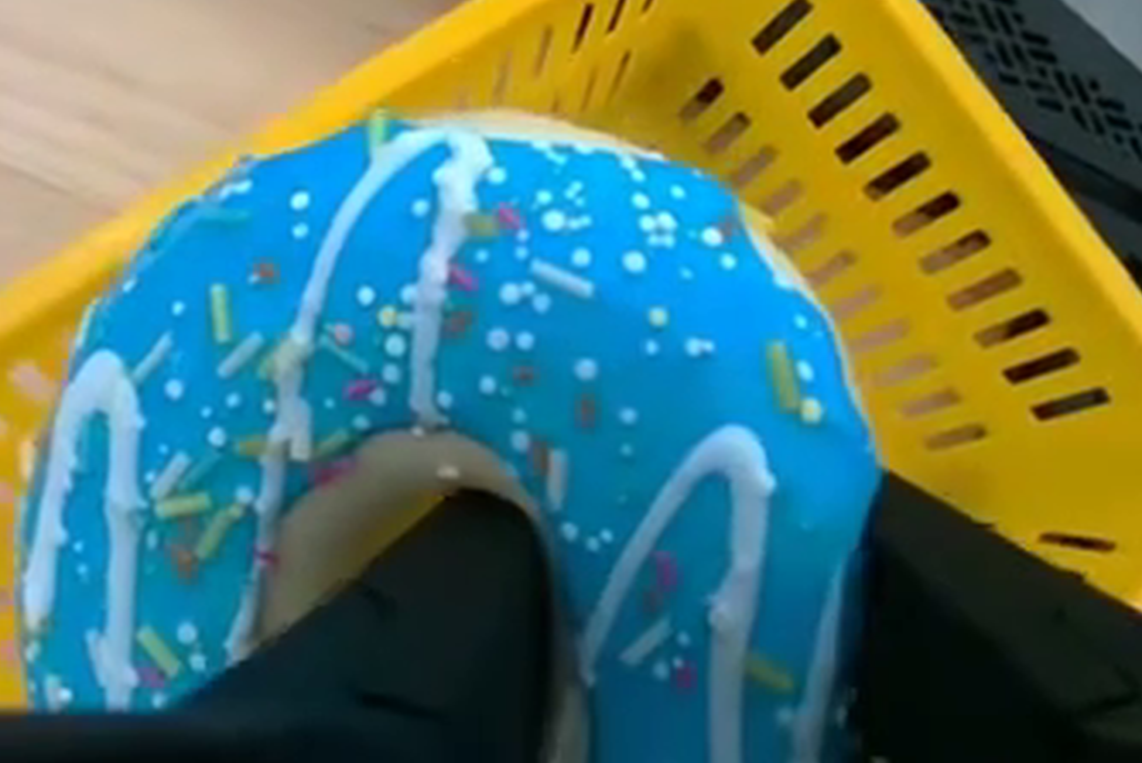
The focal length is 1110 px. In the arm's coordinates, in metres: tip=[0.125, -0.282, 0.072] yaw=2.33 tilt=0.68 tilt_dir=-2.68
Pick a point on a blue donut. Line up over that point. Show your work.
Blue donut: at (459, 446)
Where the gripper would land: (671, 486)
Gap right in the image ≈ -0.024 m
Gap up in the image ≈ 0.001 m
Image right, in the arm's axes = (cos(yaw), sin(yaw)) = (cos(2.33), sin(2.33)) = (-0.688, 0.725)
Image up, in the arm's axes = (-sin(yaw), cos(yaw)) = (-0.725, -0.688)
Move = gap right × image right + gap up × image up = -0.024 × (-0.688, 0.725) + 0.001 × (-0.725, -0.688) = (0.016, -0.018) m
New position = tip + move = (0.125, -0.282) + (0.016, -0.018) = (0.141, -0.300) m
Length of the move = √(0.016² + (-0.018)²) = 0.024 m
Lined up to begin with (within 0.02 m)? 0.024 ≥ 0.02, so no
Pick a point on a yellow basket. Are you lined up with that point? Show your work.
Yellow basket: at (976, 258)
Where the gripper would land: (671, 486)
Gap right in the image ≈ 0.059 m
Gap up in the image ≈ 0.039 m
Image right, in the arm's axes = (cos(yaw), sin(yaw)) = (cos(2.33), sin(2.33)) = (-0.688, 0.725)
Image up, in the arm's axes = (-sin(yaw), cos(yaw)) = (-0.725, -0.688)
Move = gap right × image right + gap up × image up = 0.059 × (-0.688, 0.725) + 0.039 × (-0.725, -0.688) = (-0.069, 0.016) m
New position = tip + move = (0.125, -0.282) + (-0.069, 0.016) = (0.056, -0.266) m
Length of the move = √((-0.069)² + 0.016²) = 0.071 m
Lined up (within 0.02 m)? 0.071 ≥ 0.02, so no
